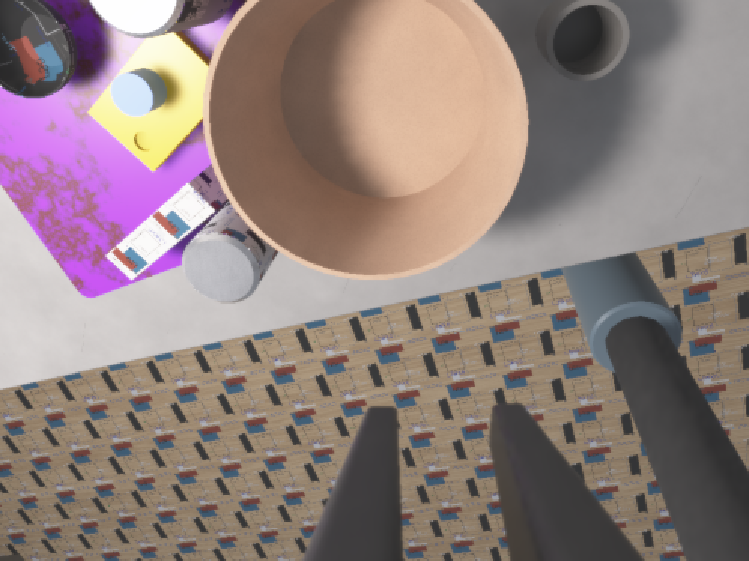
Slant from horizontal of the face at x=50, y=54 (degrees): 0
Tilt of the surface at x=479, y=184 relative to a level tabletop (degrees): 81
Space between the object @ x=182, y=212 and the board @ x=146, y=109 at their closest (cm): 3
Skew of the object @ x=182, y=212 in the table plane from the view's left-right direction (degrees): 40
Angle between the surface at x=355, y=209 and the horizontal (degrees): 80
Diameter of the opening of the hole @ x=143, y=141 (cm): 2
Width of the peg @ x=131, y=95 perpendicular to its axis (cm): 4
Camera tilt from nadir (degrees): 30
